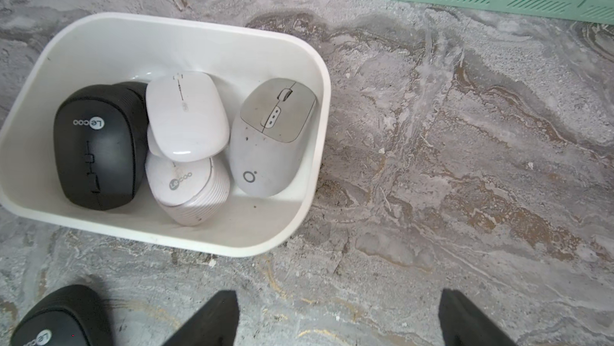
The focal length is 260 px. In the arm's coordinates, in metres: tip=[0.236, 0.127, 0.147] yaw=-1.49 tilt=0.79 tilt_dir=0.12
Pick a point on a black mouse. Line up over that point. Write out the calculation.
Black mouse: at (98, 152)
Going straight down, the gripper lands at: (347, 272)
Error right in the image ~ -0.201 m
Error up in the image ~ 0.084 m
Image right, in the arm's axes = (cos(yaw), sin(yaw)) = (cos(-1.49), sin(-1.49)) = (0.081, -0.997)
Image up, in the arm's axes = (-sin(yaw), cos(yaw)) = (0.997, 0.081)
Move = error right * image right + error up * image up = -0.201 * (0.081, -0.997) + 0.084 * (0.997, 0.081) = (0.067, 0.207) m
Target = tip + move = (0.236, 0.127) + (0.067, 0.207) = (0.303, 0.334) m
Distance to move = sqrt(0.067**2 + 0.207**2) = 0.218 m
Lined up to begin with (within 0.02 m)? 0.218 >= 0.02, so no
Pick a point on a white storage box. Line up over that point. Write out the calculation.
White storage box: at (194, 48)
Going straight down, the gripper lands at: (347, 272)
Error right in the image ~ -0.146 m
Error up in the image ~ 0.185 m
Image right, in the arm's axes = (cos(yaw), sin(yaw)) = (cos(-1.49), sin(-1.49)) = (0.081, -0.997)
Image up, in the arm's axes = (-sin(yaw), cos(yaw)) = (0.997, 0.081)
Move = error right * image right + error up * image up = -0.146 * (0.081, -0.997) + 0.185 * (0.997, 0.081) = (0.173, 0.161) m
Target = tip + move = (0.236, 0.127) + (0.173, 0.161) = (0.409, 0.288) m
Distance to move = sqrt(0.173**2 + 0.161**2) = 0.236 m
Lined up to begin with (within 0.02 m)? 0.236 >= 0.02, so no
